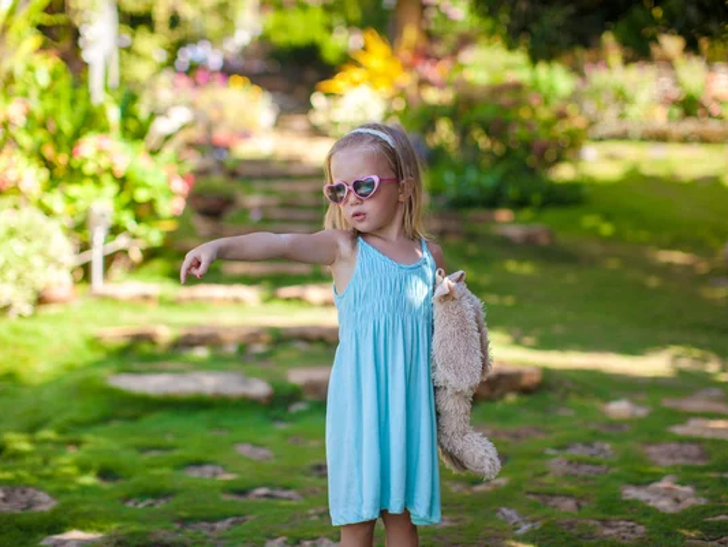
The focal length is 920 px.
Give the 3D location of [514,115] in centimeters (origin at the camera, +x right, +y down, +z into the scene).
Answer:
(223, -234, 1355)

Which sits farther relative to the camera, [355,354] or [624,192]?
[624,192]

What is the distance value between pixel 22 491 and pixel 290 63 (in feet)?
65.8

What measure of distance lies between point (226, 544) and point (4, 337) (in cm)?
360

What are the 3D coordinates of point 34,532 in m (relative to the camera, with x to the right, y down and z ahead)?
(-1.17, 0.92, 3.29)

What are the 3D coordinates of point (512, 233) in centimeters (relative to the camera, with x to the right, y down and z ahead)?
(182, -49, 1116)

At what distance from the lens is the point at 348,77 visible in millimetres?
16649

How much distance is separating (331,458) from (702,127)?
57.1 ft

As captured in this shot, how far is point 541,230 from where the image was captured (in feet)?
36.6

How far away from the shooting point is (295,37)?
20673mm

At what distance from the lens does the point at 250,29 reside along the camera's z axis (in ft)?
63.7

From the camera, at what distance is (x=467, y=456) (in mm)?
2655

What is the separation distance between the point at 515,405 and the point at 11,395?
9.19 feet

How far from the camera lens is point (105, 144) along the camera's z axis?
24.8 feet

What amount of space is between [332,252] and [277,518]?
4.16ft

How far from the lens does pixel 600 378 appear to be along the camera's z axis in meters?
5.71

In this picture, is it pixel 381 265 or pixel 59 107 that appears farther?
pixel 59 107

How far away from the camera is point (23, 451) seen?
422 cm

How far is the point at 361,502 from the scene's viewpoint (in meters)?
2.56

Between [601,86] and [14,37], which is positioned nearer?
[14,37]

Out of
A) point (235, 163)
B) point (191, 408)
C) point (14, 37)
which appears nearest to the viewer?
point (191, 408)

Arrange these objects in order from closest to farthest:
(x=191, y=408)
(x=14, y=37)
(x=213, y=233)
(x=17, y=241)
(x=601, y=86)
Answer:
(x=191, y=408) → (x=17, y=241) → (x=14, y=37) → (x=213, y=233) → (x=601, y=86)

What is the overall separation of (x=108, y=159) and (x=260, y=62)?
624 inches
